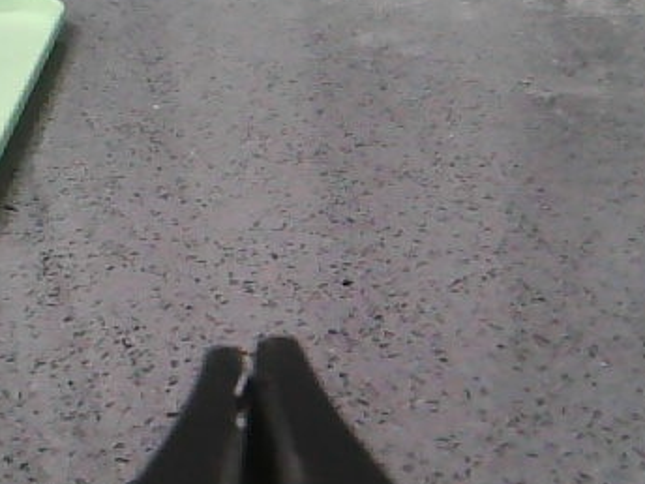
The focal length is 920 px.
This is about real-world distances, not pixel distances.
From the spot at pixel (x=248, y=458) to the spot at pixel (x=585, y=70) it is 14.8 inches.
From the spot at pixel (x=246, y=323) to the spot at pixel (x=319, y=394) it is 6.6 inches.
From the spot at pixel (x=265, y=406) to the spot at pixel (x=173, y=280) it is 7.5 inches.
